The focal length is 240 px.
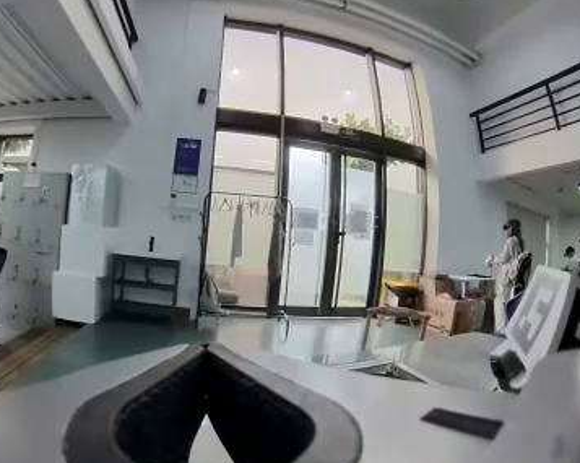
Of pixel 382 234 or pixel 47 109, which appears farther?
pixel 382 234

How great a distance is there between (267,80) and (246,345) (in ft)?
10.590

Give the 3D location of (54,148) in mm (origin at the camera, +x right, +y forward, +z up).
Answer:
(-2632, 1883, 1009)

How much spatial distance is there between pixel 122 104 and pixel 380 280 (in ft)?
12.825

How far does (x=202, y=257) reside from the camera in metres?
2.539

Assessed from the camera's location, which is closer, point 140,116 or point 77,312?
point 77,312

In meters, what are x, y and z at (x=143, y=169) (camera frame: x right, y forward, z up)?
(-1.553, 2.301, 0.696)

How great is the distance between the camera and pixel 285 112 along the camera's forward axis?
10.285ft

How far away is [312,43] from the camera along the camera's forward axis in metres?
3.368

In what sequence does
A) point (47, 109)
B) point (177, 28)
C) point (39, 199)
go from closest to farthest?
point (39, 199) < point (47, 109) < point (177, 28)

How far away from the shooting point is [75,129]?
1984 mm

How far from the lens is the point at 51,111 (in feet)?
5.861

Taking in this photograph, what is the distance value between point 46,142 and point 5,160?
906mm

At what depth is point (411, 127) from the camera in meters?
3.936

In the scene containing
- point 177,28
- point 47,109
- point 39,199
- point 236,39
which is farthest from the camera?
point 236,39

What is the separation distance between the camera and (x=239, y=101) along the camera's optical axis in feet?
9.543

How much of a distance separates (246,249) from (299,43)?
315.8cm

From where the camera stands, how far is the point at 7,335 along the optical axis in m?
1.205

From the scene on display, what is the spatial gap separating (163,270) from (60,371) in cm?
137.8

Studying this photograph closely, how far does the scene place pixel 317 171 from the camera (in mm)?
3328

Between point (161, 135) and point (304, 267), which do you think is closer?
point (161, 135)

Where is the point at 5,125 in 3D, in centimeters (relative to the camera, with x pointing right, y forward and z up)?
(-353.1, 162.1, 146.0)

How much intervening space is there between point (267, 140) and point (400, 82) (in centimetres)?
274.0
